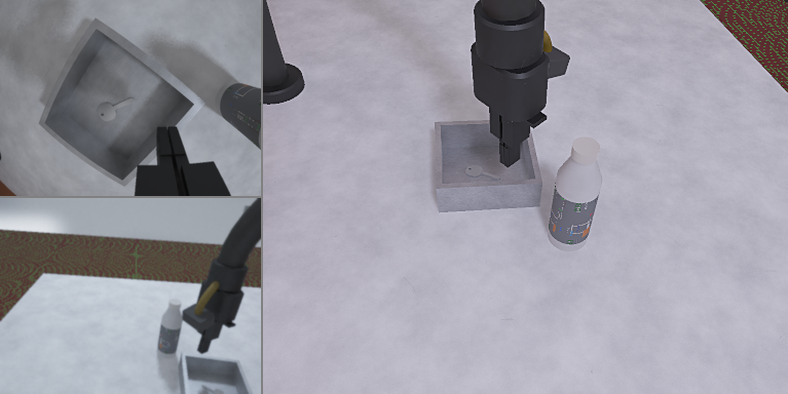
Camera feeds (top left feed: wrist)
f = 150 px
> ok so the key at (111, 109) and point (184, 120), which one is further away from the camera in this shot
The key at (111, 109)
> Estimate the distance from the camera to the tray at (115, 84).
Around 17.8cm
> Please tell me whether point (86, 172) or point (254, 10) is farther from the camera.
Point (86, 172)
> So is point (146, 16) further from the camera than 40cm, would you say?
No
